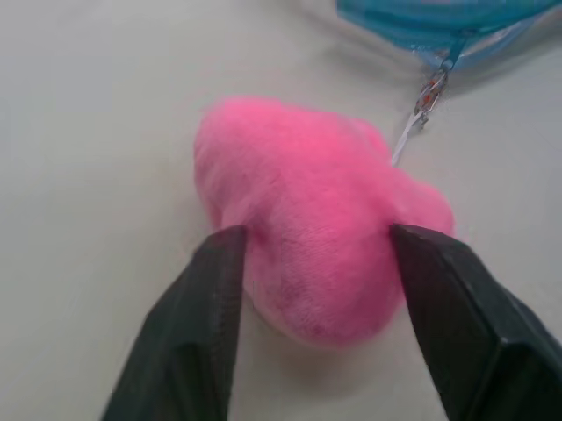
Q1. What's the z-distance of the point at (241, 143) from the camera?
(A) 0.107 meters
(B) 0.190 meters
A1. A

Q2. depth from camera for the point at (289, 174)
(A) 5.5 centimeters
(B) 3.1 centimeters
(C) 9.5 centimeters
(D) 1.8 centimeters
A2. C

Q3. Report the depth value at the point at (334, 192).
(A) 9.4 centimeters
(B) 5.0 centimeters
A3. A

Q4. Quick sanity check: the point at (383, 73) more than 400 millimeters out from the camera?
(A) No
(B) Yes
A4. A

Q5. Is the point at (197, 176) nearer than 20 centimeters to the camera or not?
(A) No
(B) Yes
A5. B

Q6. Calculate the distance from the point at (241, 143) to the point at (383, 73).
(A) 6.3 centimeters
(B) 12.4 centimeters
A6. B

